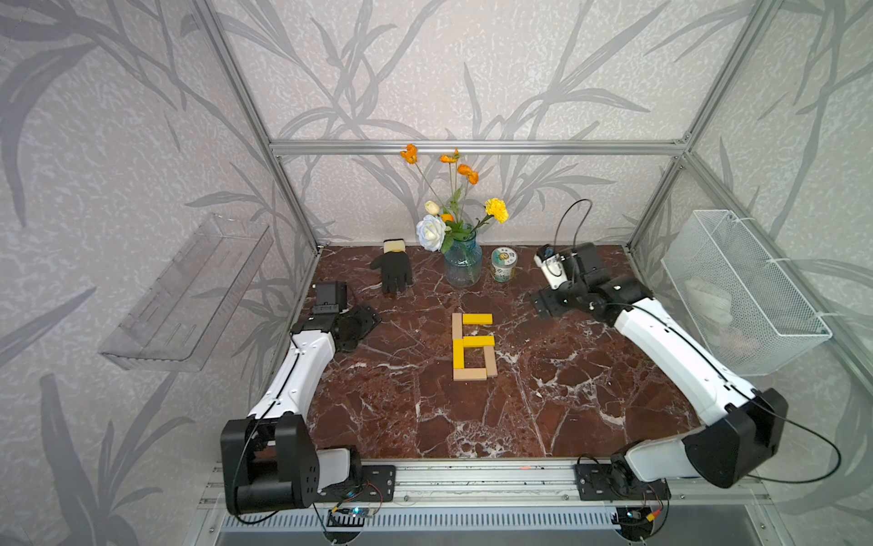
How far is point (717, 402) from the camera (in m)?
0.421
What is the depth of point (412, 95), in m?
0.874
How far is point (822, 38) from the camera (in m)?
0.629
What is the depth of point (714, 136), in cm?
89.1
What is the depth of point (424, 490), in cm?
74.5
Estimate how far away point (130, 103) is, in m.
0.580
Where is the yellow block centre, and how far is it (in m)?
(470, 341), 0.980 m
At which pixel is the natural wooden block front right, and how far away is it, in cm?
(490, 365), 92.5 cm
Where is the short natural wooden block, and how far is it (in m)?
(456, 318), 1.020 m
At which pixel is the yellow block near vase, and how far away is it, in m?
(467, 319), 1.022 m
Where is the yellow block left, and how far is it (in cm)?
(459, 345), 96.6 cm
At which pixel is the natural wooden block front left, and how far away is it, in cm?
(479, 374), 91.2 cm
